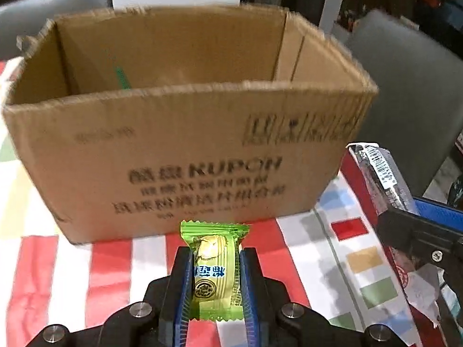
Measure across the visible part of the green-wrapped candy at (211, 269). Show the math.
True span ~ 4.2 cm
Opposite edges: (208, 321), (214, 223)
Apparent span = sqrt((214 - 208)**2 + (321 - 223)**2) = 98 px
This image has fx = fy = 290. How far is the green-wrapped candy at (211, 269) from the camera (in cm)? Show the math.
Depth = focal length * true span / apparent span = 290 * 4.2 / 98 = 12.4 cm
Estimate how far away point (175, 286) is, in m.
0.092
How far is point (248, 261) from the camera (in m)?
0.108
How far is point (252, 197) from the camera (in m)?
0.226
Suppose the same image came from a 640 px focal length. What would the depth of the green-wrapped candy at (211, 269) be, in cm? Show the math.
Depth = focal length * true span / apparent span = 640 * 4.2 / 98 = 27.4 cm
